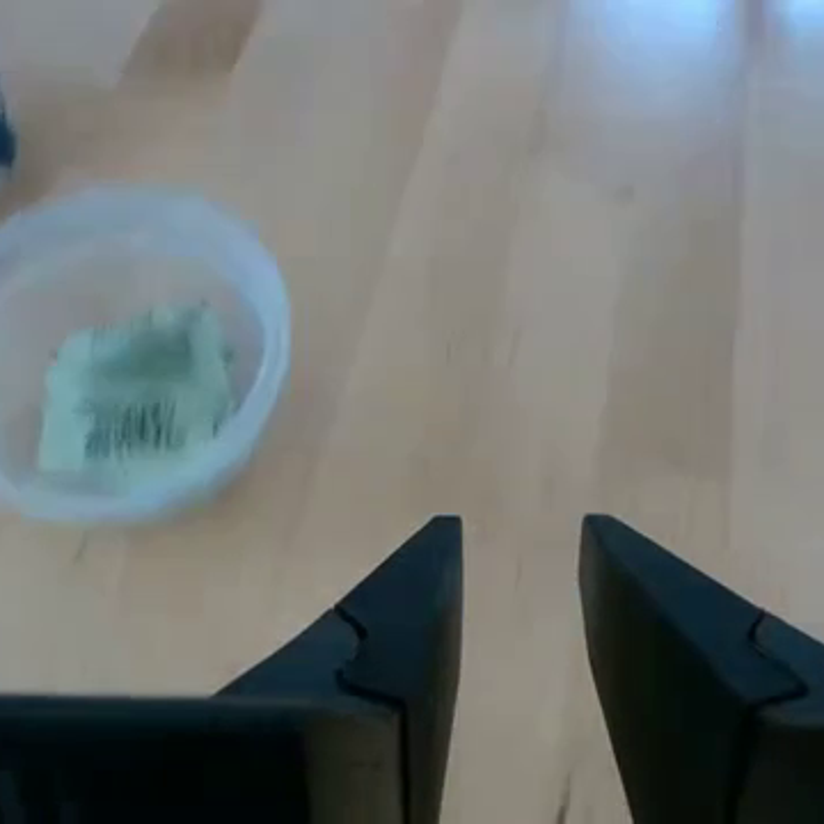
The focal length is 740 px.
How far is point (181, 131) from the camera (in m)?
0.321
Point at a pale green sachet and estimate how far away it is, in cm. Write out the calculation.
Location: (140, 401)
Endpoints: (45, 406), (229, 385)
Span in pixels = sqrt((229 - 45)^2 + (406 - 385)^2) = 185 px
True span: about 6.0 cm
Distance = focal length * true span / span in pixels = 740 * 6.0 / 185 = 24.0 cm
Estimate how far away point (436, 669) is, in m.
0.074
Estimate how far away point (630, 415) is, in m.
0.272
